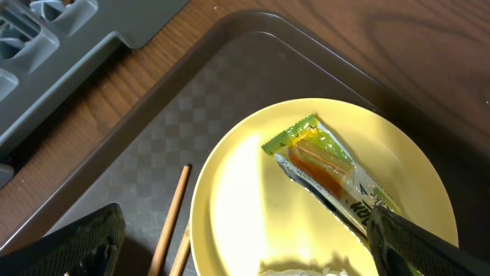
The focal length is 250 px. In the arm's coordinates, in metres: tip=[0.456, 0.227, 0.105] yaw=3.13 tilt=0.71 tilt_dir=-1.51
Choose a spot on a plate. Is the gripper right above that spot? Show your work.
Plate: at (264, 228)
Spot straight below the gripper: (251, 218)
Error right in the picture ≈ 0.010 m
Error up in the picture ≈ -0.008 m
Picture right, in the arm's axes = (cos(yaw), sin(yaw)) = (cos(3.13), sin(3.13)) = (-1.000, 0.012)
Picture up, in the arm's axes = (-sin(yaw), cos(yaw)) = (-0.012, -1.000)
Move = error right * picture right + error up * picture up = 0.010 * (-1.000, 0.012) + (-0.008) * (-0.012, -1.000) = (-0.010, 0.008) m
Goal = tip + move = (0.456, 0.227) + (-0.010, 0.008) = (0.446, 0.235) m
Length of the move = sqrt((-0.010)^2 + 0.008^2) = 0.013 m
Lined up (within 0.02 m)? 0.013 < 0.02, so yes
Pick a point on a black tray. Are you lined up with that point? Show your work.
Black tray: at (259, 64)
Spot straight below the gripper: (251, 218)
Error right in the picture ≈ 0.007 m
Error up in the picture ≈ 0.136 m
Picture right, in the arm's axes = (cos(yaw), sin(yaw)) = (cos(3.13), sin(3.13)) = (-1.000, 0.012)
Picture up, in the arm's axes = (-sin(yaw), cos(yaw)) = (-0.012, -1.000)
Move = error right * picture right + error up * picture up = 0.007 * (-1.000, 0.012) + 0.136 * (-0.012, -1.000) = (-0.009, -0.136) m
Goal = tip + move = (0.456, 0.227) + (-0.009, -0.136) = (0.447, 0.091) m
Length of the move = sqrt((-0.009)^2 + (-0.136)^2) = 0.136 m
Lined up (within 0.02 m)? 0.136 >= 0.02, so no
